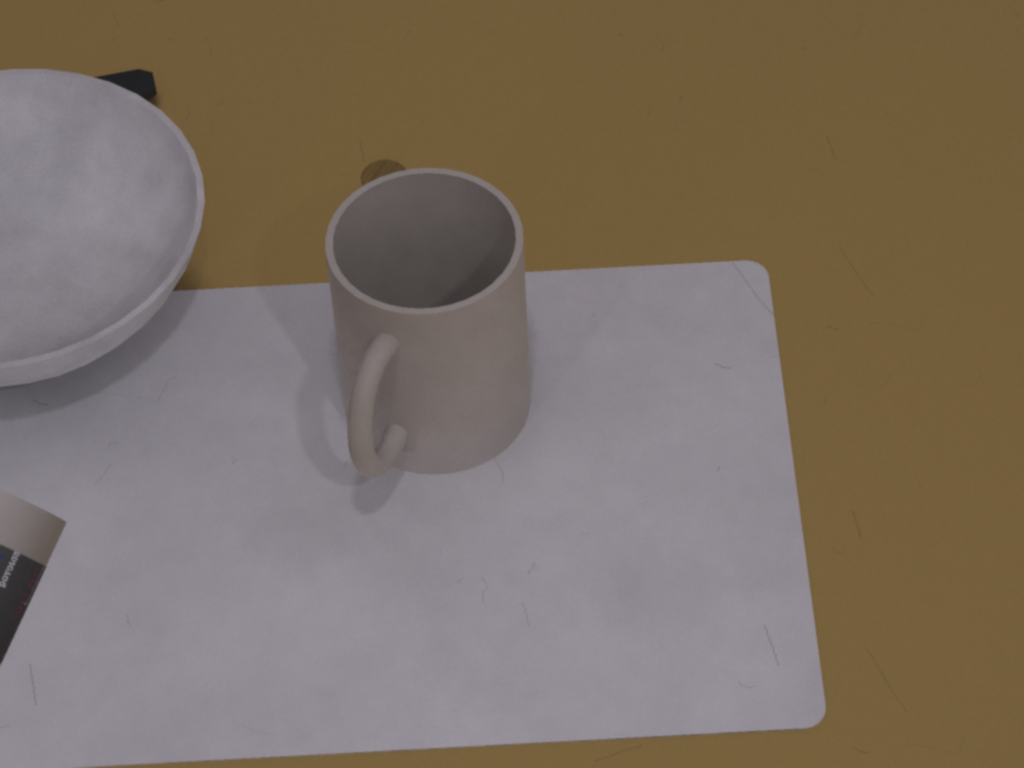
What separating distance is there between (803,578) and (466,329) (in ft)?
0.561

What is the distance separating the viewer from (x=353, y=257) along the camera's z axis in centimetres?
118.7

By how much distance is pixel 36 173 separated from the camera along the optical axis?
4.276 feet

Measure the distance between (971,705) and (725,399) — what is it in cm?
18.0

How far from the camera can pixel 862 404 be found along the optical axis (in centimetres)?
122.1

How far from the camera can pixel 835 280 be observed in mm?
1267

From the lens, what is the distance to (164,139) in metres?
1.271

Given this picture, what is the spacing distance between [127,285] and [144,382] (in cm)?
5.2

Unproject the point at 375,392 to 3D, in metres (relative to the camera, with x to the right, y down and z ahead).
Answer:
(-0.054, 0.003, 1.129)

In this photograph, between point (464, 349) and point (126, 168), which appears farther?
point (126, 168)

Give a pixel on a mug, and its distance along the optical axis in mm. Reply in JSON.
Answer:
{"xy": [437, 358], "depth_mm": 1146}

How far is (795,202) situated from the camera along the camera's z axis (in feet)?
4.256

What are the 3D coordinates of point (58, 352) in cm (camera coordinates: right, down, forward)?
(-18.7, -1.3, 118.3)

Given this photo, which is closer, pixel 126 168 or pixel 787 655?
pixel 787 655

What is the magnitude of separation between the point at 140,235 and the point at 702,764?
0.362m

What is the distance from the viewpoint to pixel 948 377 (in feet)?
4.033

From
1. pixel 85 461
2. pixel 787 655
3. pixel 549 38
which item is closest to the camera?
pixel 787 655

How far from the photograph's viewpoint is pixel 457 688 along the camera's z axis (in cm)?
113.5
